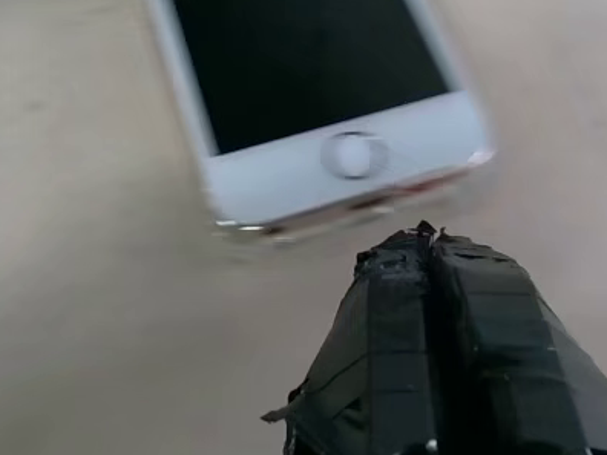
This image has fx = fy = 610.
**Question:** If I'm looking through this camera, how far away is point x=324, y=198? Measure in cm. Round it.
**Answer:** Around 12 cm

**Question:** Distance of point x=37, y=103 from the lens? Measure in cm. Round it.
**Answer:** Around 13 cm

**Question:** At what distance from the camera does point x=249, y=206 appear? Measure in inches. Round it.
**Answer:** Around 5 in

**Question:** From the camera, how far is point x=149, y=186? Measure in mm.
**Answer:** Around 127 mm

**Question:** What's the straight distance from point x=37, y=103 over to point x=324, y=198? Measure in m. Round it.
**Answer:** Around 0.07 m

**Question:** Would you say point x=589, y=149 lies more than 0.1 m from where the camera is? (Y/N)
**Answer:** Y

